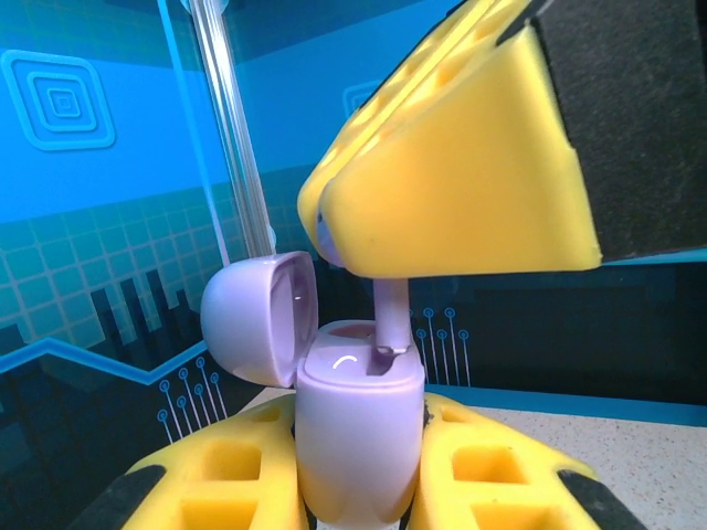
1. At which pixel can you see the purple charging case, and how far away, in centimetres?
359,425, 6 cm
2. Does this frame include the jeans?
No.
